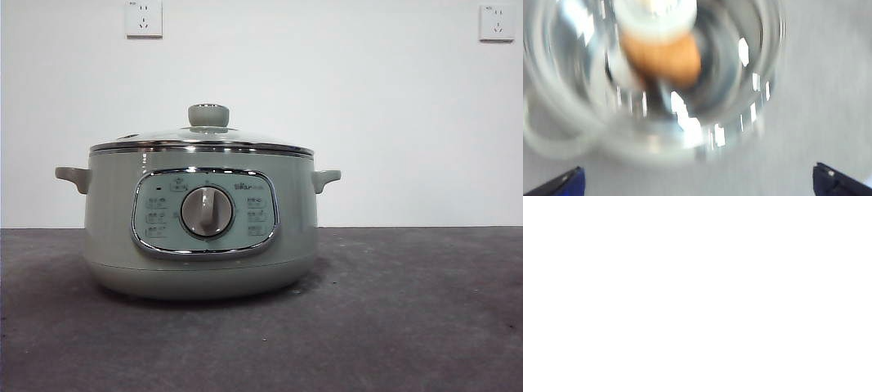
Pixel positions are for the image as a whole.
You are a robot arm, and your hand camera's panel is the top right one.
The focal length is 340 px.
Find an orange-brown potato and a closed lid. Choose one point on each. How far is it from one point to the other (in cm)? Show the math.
Orange-brown potato: pixel (664, 58), depth ≈ 35.3 cm
Closed lid: pixel (735, 39), depth ≈ 41.5 cm
Offset in the image plane ≈ 8.6 cm
Depth offset = 41.5 − 35.3 = 6.2 cm
Total distance = √(offset in the image plane² + depth offset²) = √(8.6² + 6.2²) = 10.6 cm
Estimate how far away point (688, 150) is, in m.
0.346
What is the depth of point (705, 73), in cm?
42.1
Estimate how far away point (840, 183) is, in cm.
9.3
